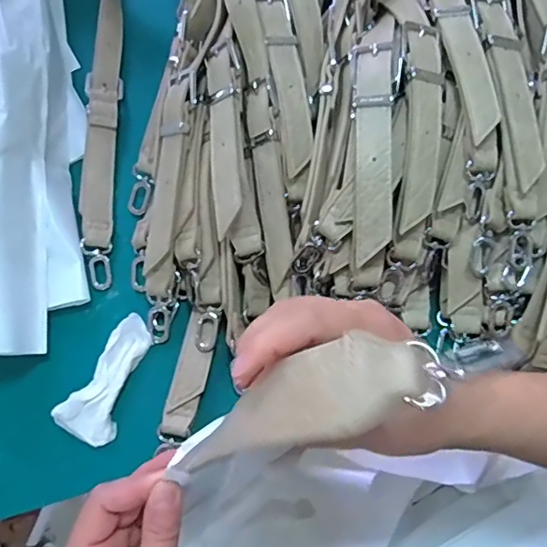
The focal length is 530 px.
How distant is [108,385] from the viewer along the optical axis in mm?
410

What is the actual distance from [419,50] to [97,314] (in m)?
0.324

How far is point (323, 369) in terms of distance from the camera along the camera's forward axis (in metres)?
0.215

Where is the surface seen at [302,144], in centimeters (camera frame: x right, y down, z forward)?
(2.2, -9.9, 40.9)

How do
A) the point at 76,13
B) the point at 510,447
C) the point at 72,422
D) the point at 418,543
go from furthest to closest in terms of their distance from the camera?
1. the point at 76,13
2. the point at 418,543
3. the point at 72,422
4. the point at 510,447

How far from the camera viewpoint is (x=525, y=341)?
405 mm

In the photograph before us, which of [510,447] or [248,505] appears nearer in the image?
[510,447]

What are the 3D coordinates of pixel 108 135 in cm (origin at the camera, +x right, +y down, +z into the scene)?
(-15.1, -12.6, 48.7)

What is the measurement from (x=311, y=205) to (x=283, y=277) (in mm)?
58

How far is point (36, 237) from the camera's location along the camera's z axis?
42.9cm

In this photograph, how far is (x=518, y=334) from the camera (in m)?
0.405

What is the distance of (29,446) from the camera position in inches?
15.83

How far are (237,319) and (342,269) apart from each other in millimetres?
88

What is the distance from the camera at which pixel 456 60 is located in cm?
39.4

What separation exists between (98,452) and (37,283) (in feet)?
0.458

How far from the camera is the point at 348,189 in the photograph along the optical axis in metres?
0.371

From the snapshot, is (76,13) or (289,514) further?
(76,13)

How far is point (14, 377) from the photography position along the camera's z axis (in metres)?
0.418

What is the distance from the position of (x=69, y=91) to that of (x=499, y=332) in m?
0.431

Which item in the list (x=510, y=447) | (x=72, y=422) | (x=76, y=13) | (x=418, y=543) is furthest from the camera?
(x=76, y=13)

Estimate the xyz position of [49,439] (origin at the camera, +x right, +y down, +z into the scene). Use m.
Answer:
(-0.169, 0.125, 0.401)

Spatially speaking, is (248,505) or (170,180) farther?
(248,505)

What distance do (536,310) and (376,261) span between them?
0.130m
